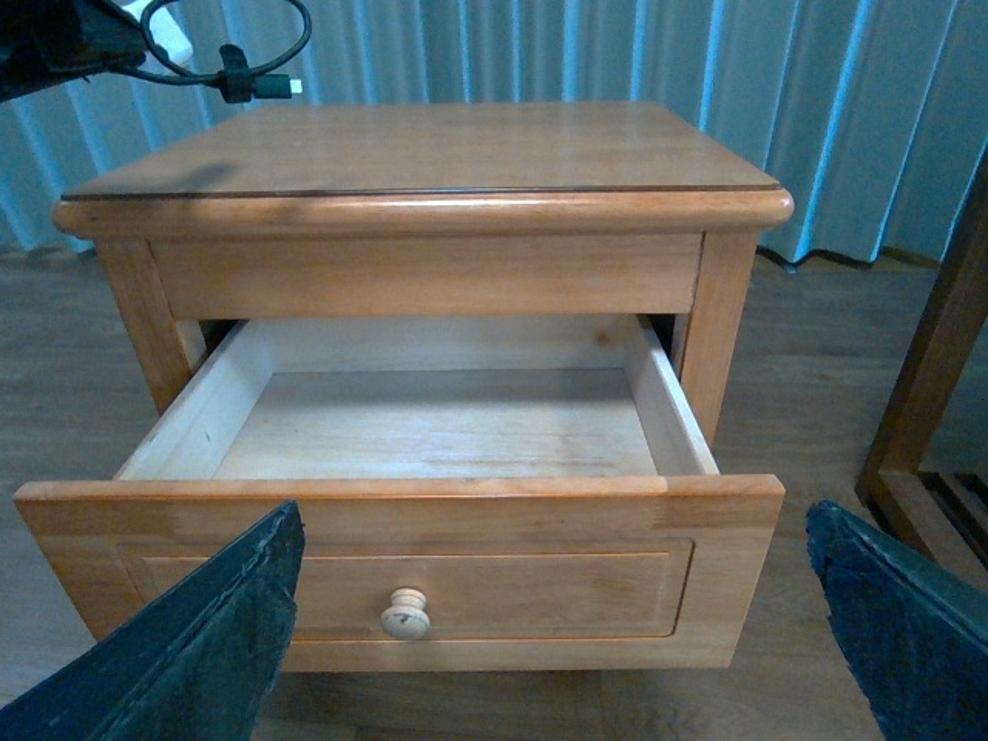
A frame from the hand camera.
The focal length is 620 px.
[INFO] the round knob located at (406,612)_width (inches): 0.9
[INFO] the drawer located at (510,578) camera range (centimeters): 31.8
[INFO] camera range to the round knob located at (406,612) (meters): 0.306
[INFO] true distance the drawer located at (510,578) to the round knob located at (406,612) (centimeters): 5.5
